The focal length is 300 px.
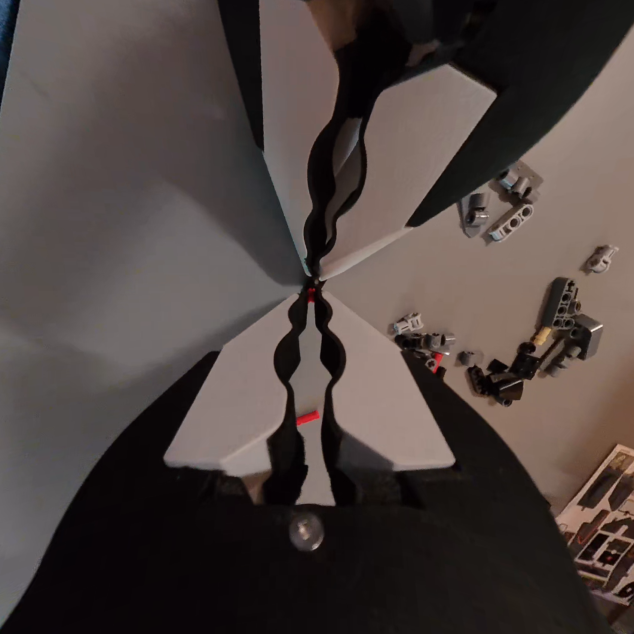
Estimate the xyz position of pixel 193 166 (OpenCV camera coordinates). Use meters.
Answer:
(-0.058, -0.070, 0.140)

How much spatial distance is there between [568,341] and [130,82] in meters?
0.279

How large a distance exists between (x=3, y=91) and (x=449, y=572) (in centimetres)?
21.7

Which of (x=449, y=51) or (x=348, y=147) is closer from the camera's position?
(x=449, y=51)

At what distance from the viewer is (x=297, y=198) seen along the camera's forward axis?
0.114 metres

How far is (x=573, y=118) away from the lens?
6.40 inches

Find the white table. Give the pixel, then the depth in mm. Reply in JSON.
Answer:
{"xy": [106, 158], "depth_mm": 133}

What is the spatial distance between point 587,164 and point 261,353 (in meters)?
0.207

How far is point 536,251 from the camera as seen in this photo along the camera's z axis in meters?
0.182

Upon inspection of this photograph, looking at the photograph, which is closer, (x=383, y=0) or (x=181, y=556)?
(x=181, y=556)

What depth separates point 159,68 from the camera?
12.7cm

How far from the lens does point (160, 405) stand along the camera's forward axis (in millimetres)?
75

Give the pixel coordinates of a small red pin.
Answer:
(310, 296)

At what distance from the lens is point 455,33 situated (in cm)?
6.3

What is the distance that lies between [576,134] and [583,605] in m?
0.208

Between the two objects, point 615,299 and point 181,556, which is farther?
point 615,299

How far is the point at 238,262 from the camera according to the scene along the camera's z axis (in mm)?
155

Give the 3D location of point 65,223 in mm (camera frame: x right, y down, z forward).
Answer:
(-118, -43, 137)

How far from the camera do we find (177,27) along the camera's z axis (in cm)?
12.5
